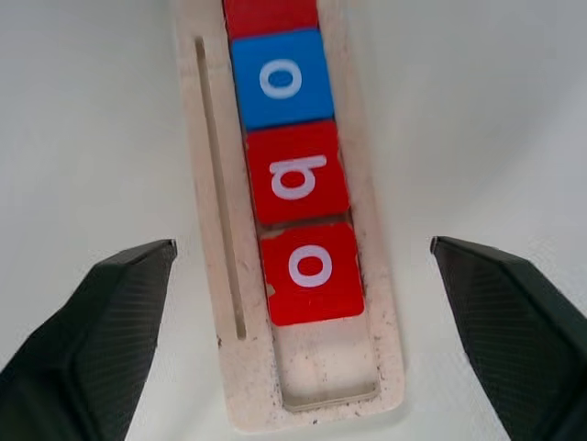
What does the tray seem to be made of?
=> Light wood
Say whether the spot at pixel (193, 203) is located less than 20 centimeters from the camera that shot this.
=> Yes.
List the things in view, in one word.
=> Tiles, tray, gripper
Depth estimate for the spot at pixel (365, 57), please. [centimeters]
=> 13.9
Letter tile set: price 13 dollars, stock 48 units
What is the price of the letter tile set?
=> The letter tile set costs 13 dollars.
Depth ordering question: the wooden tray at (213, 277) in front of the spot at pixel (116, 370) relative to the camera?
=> No.
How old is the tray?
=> Can't tell from the photo
